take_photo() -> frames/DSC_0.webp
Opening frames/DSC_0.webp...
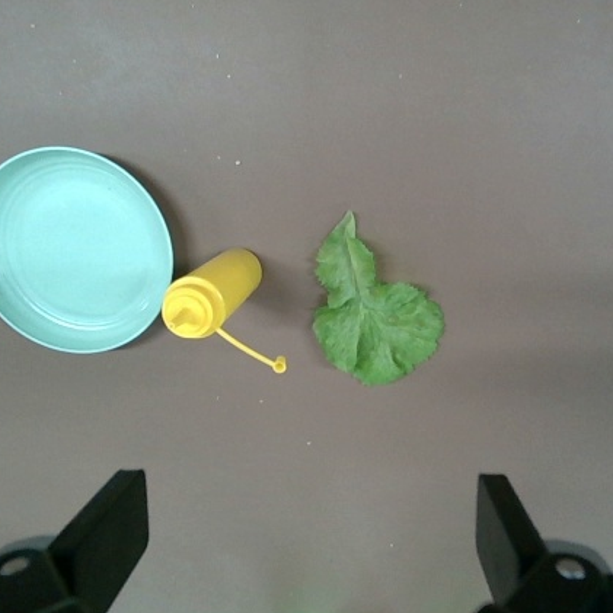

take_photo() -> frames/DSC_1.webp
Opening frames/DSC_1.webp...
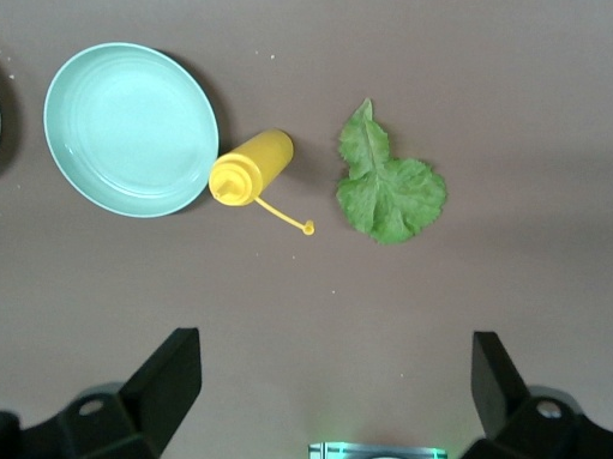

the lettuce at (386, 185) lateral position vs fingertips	32 millimeters right
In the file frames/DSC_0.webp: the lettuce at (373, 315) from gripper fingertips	382 millimeters
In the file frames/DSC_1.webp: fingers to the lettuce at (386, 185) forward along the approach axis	372 millimeters
